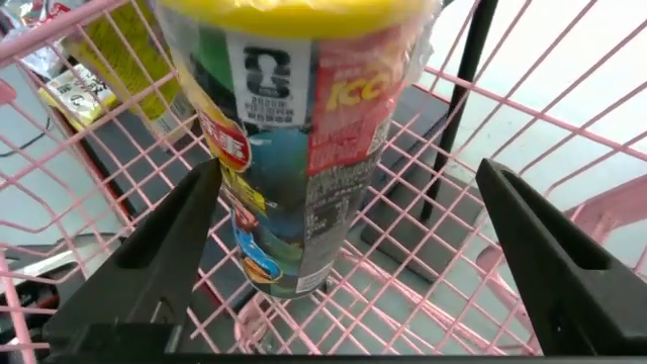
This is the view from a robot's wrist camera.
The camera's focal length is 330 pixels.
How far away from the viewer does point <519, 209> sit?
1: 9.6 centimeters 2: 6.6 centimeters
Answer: 1
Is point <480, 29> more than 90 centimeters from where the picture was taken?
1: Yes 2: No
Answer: 2
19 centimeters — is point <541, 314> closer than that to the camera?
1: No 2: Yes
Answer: 2
